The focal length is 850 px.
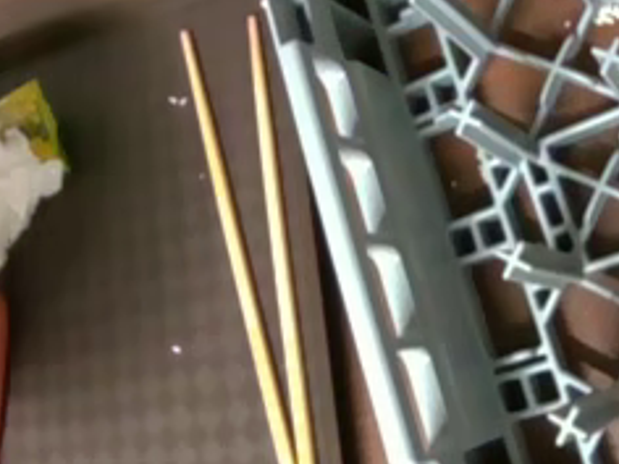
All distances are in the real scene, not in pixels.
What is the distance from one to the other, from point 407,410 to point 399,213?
0.082 m

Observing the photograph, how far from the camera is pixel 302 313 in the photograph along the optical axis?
0.414 meters

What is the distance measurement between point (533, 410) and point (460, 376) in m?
0.038

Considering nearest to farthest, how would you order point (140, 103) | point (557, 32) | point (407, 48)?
point (557, 32), point (407, 48), point (140, 103)

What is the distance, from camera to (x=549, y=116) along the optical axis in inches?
14.02

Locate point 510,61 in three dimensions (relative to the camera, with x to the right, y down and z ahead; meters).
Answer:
(0.089, -0.075, 0.368)

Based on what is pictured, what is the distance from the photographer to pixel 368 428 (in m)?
0.396

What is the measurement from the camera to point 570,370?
345 mm

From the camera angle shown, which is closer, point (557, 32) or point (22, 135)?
point (557, 32)

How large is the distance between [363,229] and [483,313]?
0.274 ft

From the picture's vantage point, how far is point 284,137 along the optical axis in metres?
0.429

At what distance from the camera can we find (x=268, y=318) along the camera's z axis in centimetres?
42.4

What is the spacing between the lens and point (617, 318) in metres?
0.341

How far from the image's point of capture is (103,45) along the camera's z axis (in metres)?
0.496

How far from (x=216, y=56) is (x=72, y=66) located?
10.6cm

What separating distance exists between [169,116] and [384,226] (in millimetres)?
189

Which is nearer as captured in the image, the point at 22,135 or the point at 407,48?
the point at 407,48

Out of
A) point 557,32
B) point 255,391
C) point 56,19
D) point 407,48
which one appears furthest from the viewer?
point 56,19

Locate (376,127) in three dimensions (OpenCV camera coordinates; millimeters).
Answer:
(28, -44, 349)

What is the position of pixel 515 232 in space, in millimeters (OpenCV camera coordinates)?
(86, 0, 354)

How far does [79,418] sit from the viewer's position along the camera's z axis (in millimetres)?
479

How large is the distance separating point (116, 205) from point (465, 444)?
9.95 inches
